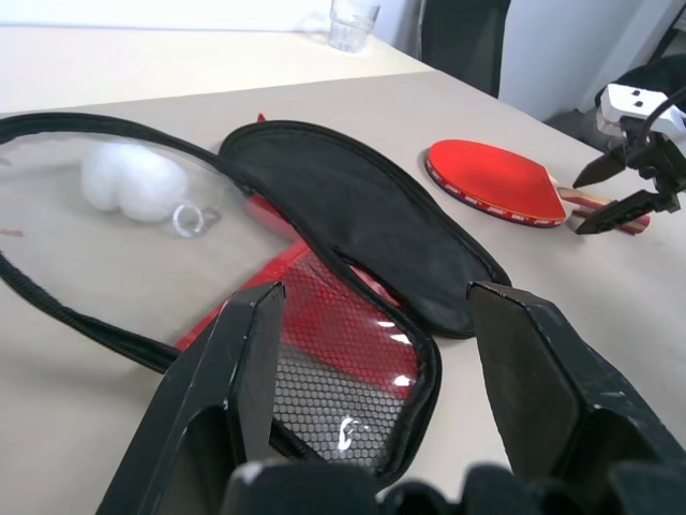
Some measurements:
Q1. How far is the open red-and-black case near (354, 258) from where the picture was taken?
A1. 288 millimetres.

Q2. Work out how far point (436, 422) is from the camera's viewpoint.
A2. 214 millimetres.

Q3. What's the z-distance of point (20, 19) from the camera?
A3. 442 millimetres.

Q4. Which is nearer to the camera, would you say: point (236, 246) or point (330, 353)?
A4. Point (330, 353).

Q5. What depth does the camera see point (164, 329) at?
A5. 218 millimetres.

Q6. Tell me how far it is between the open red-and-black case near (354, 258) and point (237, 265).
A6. 77 millimetres.

